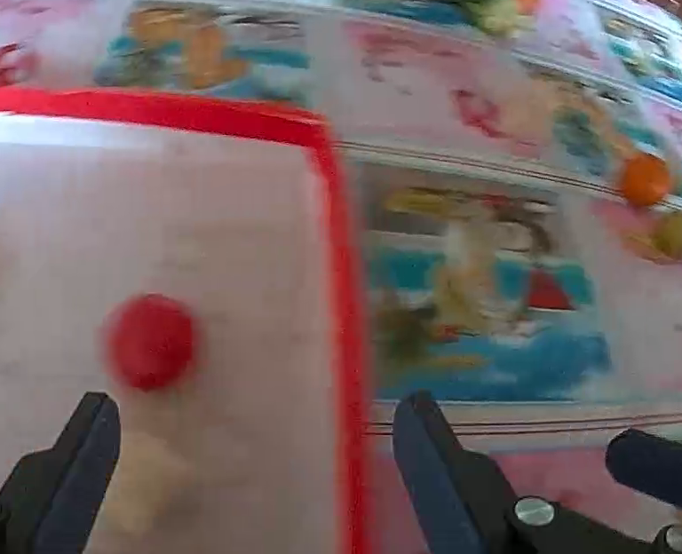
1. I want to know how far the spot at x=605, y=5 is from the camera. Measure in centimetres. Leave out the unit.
49.3
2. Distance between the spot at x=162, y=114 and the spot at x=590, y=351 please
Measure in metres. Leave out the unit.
0.226
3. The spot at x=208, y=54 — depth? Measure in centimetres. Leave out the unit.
29.8
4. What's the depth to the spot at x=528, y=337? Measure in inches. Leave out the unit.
9.2
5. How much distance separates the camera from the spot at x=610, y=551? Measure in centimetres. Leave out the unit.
7.4
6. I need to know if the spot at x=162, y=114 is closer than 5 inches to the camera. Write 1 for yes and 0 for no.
0
